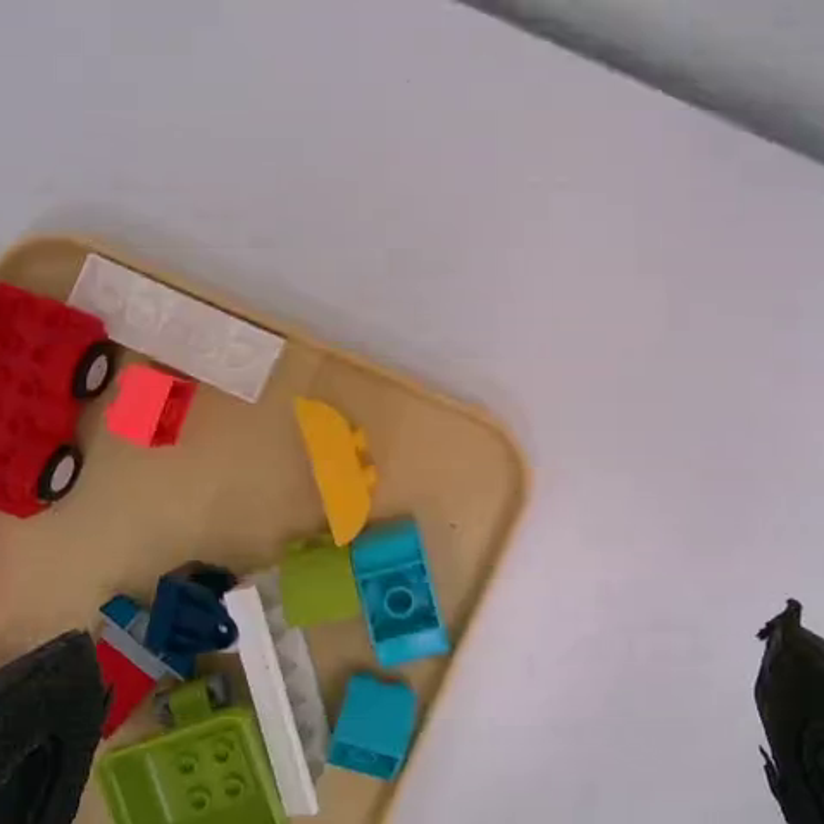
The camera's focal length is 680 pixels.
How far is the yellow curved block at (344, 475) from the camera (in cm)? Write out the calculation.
True size ≈ 5.6 cm
Opposite edges: (323, 402), (361, 530)
Apparent size = √((361 - 323)² + (530 - 402)²) = 134 px
Distance = focal length · true size / apparent size = 680 · 5.6 / 134 = 28.4 cm
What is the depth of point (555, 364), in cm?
32.1
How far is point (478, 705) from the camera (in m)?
0.320
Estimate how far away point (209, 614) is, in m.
0.280
